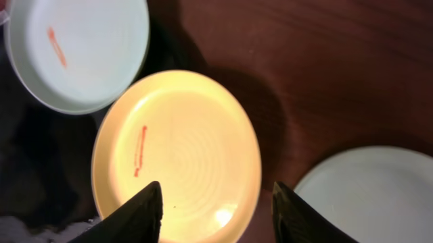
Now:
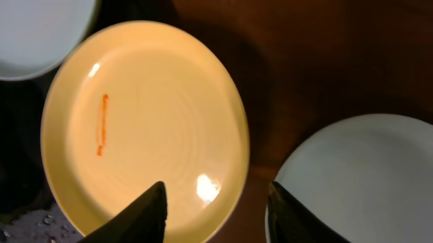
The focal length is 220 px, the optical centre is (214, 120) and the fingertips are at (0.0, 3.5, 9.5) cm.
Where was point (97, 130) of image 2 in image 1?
[135, 155]
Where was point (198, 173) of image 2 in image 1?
[216, 194]
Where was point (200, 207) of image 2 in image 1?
[218, 226]
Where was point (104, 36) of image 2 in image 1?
[148, 80]
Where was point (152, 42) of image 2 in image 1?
[184, 85]
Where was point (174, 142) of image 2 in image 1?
[197, 167]
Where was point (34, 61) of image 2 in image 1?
[91, 98]
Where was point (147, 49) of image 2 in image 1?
[180, 91]
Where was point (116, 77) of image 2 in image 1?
[154, 111]
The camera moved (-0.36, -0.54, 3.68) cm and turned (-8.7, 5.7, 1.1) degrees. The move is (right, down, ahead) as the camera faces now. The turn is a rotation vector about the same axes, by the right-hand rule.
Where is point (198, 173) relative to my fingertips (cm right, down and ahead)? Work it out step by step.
In image 1: (216, 194)
Lens distortion: small
With the camera's turn undone = (216, 194) rotated by (8.7, -5.7, -1.1) degrees = (195, 159)
Parallax in y = 159 − 173 = -14 px
Pixels from centre = 159 − 120 = 39 px
Depth = (focal length × move down − pixels from centre × move ahead) ÷ parallax = (220 × (-0.54) − 39 × 3.68) ÷ (-14) = (-118.8 − 143.52) ÷ (-14) = -262.32 ÷ (-14) = 18.7 cm
Right of the camera = (x − centre x) × depth ÷ focal length = (198 − 214) × 18.7 ÷ 220 = -1.4 cm
Down from the camera = (y − centre y) × depth ÷ focal length = (173 − 120) × 18.7 ÷ 220 = 4.5 cm
From the fingertips = (right, down, depth) − fingertips = (-1.4, 4.5, 18.7) − (0.0, 3.5, 9.5) = (-1.4, 1.0, 9.2) cm
Between the fingers? no
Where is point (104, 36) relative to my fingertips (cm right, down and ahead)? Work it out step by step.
In image 1: (148, 80)
Lens distortion: small
With the camera's turn undone = (148, 80) rotated by (8.7, -5.7, -1.1) degrees = (119, 44)
Parallax in x = 119 − 104 = 15 px
Pixels from centre = 119 − 214 = -95 px
Depth = (focal length × move right − pixels from centre × move ahead) ÷ parallax = (220 × (-0.36) − (-95) × 3.68) ÷ 15 = (-79.2 − (-349.6)) ÷ 15 = 270.4 ÷ 15 = 18.0 cm
Right of the camera = (x − centre x) × depth ÷ focal length = (104 − 214) × 18.0 ÷ 220 = -9.0 cm
Down from the camera = (y − centre y) × depth ÷ focal length = (36 − 120) × 18.0 ÷ 220 = -6.9 cm
From the fingertips = (right, down, depth) − fingertips = (-9.0, -6.9, 18.0) − (0.0, 3.5, 9.5) = (-9.0, -10.4, 8.5) cm
Between the fingers? no
